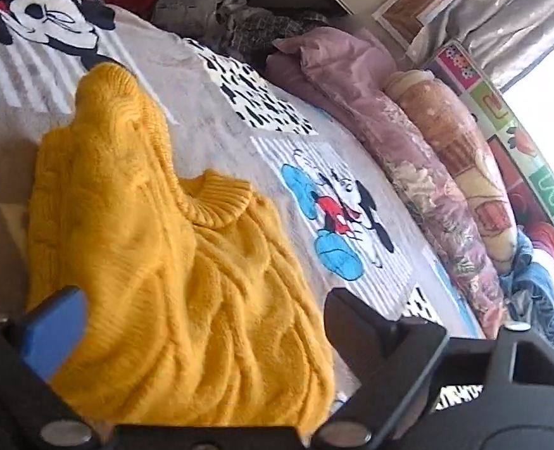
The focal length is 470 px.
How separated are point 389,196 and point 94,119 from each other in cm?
91.8

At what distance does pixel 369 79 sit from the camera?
1241mm

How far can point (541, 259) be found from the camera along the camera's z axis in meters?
1.173

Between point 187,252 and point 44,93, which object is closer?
point 187,252

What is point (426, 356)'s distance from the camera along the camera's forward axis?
0.297 feet

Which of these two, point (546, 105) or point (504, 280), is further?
point (546, 105)

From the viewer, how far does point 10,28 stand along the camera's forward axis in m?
0.345

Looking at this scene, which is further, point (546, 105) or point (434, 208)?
point (546, 105)

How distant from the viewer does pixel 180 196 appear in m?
0.278

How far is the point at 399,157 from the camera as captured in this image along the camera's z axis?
115.4 centimetres

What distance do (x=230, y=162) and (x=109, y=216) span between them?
1.086ft

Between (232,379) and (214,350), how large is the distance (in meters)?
0.017

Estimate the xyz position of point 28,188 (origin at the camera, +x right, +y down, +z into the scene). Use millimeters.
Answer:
(-156, -22, 268)

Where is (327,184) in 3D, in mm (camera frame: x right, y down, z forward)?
(81, -64, 756)

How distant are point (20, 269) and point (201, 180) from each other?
6.13 inches

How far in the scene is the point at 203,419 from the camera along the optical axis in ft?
0.645

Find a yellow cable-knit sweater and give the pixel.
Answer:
(166, 258)

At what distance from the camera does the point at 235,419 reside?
0.215 meters
